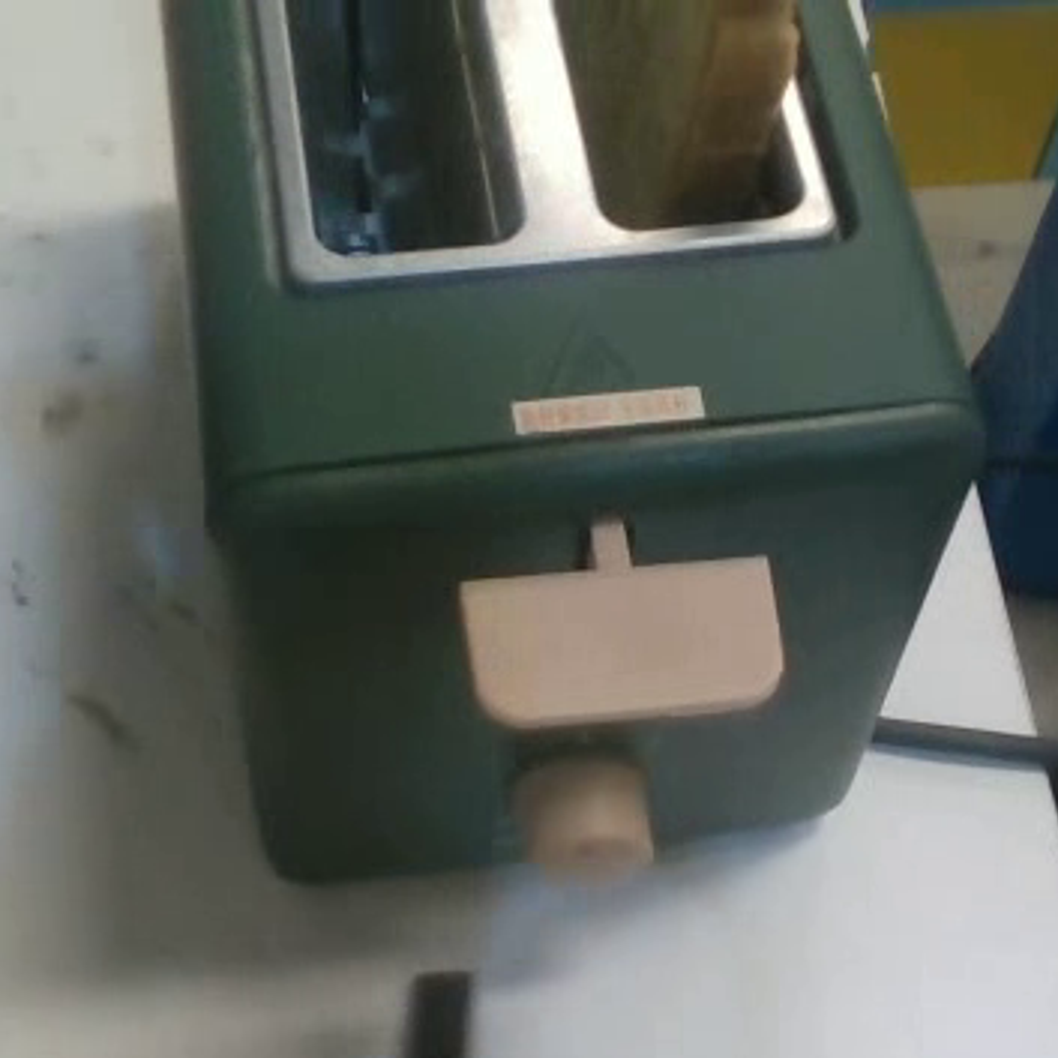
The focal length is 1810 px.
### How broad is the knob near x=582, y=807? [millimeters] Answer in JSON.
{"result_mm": 26}

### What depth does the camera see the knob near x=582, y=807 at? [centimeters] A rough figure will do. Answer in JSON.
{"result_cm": 35}

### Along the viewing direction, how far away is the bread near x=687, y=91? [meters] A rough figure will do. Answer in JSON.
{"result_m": 0.32}

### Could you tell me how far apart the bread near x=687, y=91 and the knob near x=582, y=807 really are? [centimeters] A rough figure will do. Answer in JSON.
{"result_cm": 13}

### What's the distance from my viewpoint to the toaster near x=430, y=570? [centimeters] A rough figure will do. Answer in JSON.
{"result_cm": 30}

